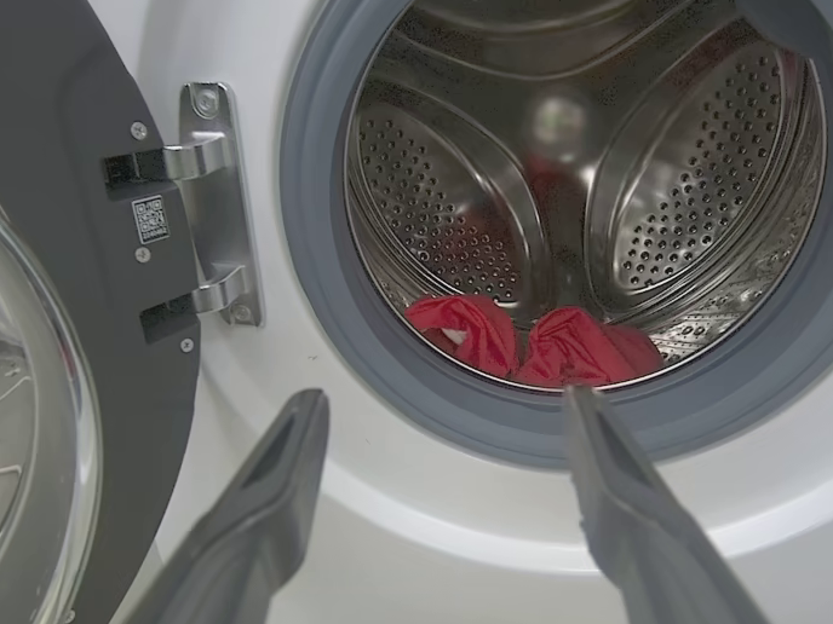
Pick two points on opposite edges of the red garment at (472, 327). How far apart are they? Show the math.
Actual span ≈ 10.3 cm
Opposite edges: (422, 299), (516, 353)
Apparent span = √((516 − 422)² + (353 − 299)²) = 108 px
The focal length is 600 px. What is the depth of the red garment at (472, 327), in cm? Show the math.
Depth = focal length × actual span ÷ apparent span = 600 × 10.3 ÷ 108 = 57.2 cm
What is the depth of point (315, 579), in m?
0.48
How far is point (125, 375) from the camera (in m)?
0.30
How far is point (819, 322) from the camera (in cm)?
34.1
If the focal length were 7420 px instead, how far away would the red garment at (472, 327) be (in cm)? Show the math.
Depth = focal length × actual span ÷ apparent span = 7420 × 10.3 ÷ 108 = 707.6 cm
